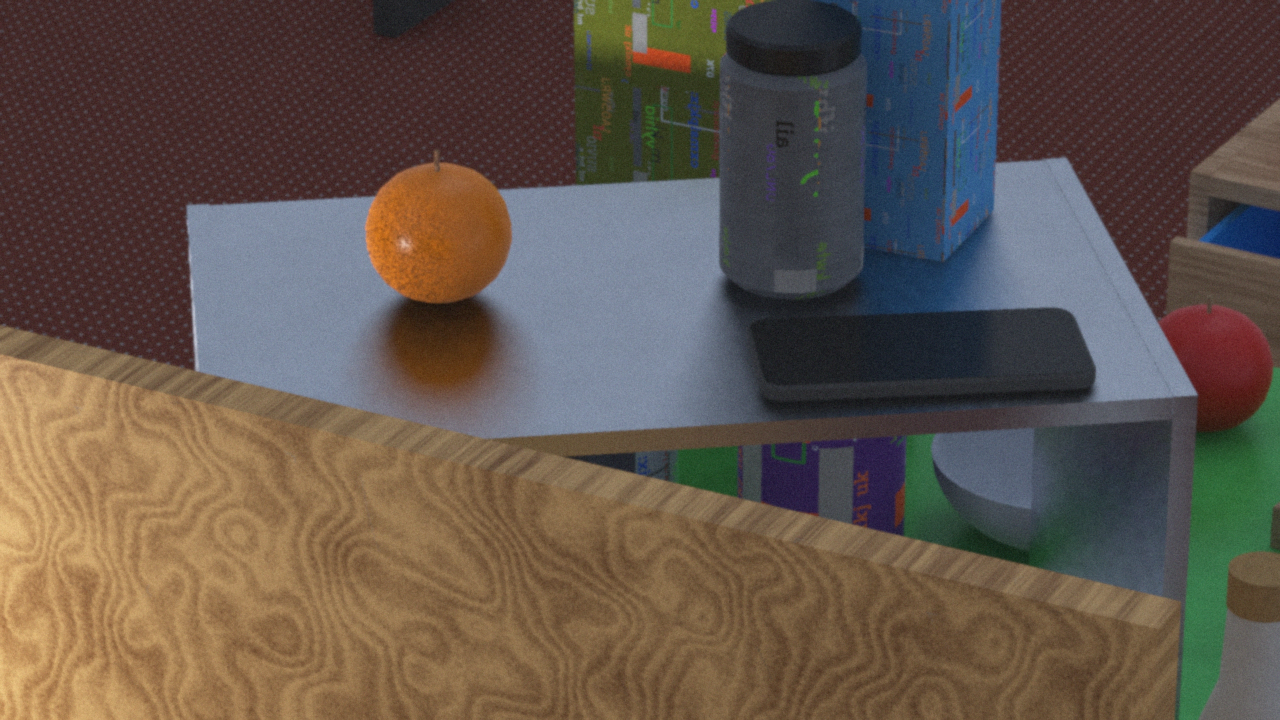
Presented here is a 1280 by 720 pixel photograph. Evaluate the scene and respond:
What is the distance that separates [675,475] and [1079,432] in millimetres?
285

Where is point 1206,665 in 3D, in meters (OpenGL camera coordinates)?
(0.285, -0.154, -2.141)

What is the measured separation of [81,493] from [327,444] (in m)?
0.11

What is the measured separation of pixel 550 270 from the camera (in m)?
1.99

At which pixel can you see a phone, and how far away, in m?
[919,354], 1.886 m

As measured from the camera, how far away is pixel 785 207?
6.338 ft

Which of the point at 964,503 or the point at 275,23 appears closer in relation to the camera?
the point at 964,503

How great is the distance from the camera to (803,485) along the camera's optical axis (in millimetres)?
2195

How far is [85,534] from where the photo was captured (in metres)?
1.53

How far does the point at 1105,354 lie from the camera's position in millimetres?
1904

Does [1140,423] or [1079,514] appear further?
[1079,514]

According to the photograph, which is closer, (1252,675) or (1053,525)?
(1252,675)

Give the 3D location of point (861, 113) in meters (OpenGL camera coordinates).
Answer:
(0.101, 0.112, -1.933)

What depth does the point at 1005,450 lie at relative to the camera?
231.1 cm

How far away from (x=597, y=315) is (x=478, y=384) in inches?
3.47

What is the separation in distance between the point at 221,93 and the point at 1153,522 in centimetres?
338.0

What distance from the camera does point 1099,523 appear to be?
2028 millimetres

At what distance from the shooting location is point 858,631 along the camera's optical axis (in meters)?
1.39
